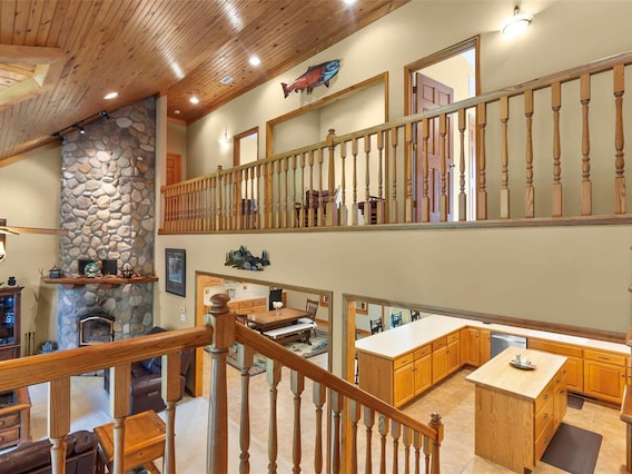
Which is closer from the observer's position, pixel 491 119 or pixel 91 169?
pixel 491 119

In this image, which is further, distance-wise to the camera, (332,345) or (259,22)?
(259,22)

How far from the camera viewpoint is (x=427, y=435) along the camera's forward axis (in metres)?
2.36

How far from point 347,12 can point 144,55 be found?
269cm

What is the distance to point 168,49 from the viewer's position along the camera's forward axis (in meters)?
4.34

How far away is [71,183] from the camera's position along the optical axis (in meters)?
6.39

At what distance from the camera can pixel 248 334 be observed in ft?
3.78

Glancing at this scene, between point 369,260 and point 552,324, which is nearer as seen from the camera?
point 552,324

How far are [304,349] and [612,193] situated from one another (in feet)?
21.5

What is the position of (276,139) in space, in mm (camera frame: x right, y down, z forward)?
(-745, -1862, 6449)

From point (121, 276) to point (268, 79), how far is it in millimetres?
4668

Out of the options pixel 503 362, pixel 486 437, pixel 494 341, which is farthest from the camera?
pixel 494 341

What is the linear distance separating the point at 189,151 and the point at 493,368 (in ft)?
25.9

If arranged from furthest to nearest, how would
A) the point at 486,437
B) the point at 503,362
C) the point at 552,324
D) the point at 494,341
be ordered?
the point at 494,341 > the point at 503,362 > the point at 486,437 > the point at 552,324

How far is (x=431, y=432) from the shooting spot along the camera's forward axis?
239 cm

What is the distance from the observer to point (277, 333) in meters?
7.82

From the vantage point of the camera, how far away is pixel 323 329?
9505mm

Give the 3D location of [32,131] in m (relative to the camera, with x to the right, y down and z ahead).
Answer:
(-4.43, -1.65, 5.41)

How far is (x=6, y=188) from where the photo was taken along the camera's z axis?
6431mm

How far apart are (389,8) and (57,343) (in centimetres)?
826

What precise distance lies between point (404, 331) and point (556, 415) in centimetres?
248

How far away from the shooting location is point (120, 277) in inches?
257

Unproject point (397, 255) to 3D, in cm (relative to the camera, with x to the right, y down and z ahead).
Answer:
(70, 16, 282)
